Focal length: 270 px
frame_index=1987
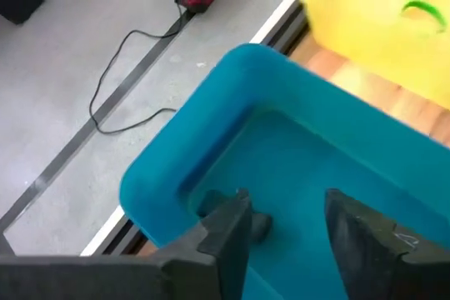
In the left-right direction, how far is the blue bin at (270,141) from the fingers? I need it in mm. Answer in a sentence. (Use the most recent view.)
Lining my fingers up with the blue bin at (270,141) takes a sideways move of 6 mm to the left.
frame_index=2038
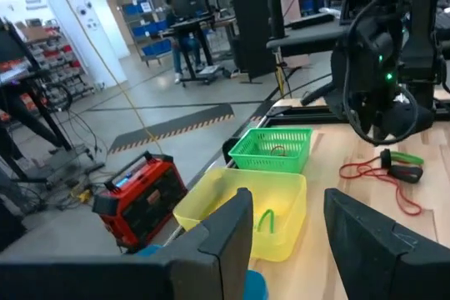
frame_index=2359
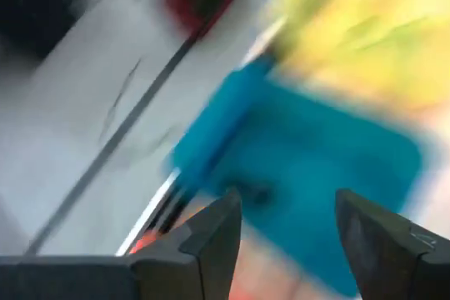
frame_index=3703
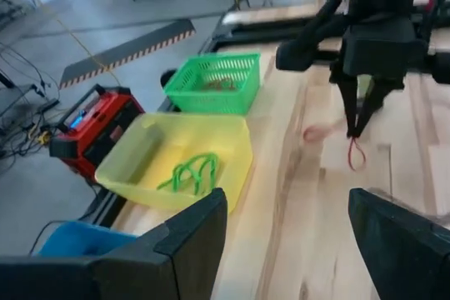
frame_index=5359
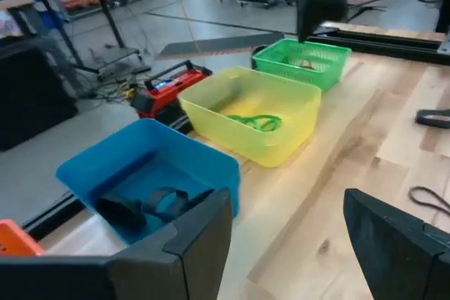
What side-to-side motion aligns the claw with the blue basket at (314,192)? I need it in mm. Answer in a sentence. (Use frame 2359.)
The left/right gap between the gripper fingers and the blue basket at (314,192) measures 36 mm to the right.
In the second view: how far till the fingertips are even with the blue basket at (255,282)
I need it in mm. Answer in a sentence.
The forward distance from the fingertips along the tool axis to the blue basket at (255,282) is 134 mm.
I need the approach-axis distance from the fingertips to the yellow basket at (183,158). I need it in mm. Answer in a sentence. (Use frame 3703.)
Projected onto the approach axis, the distance from the fingertips to the yellow basket at (183,158) comes to 296 mm.
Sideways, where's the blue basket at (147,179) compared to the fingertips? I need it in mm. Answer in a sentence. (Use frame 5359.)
Laterally, the blue basket at (147,179) lies away from the gripper tips by 170 mm to the left.
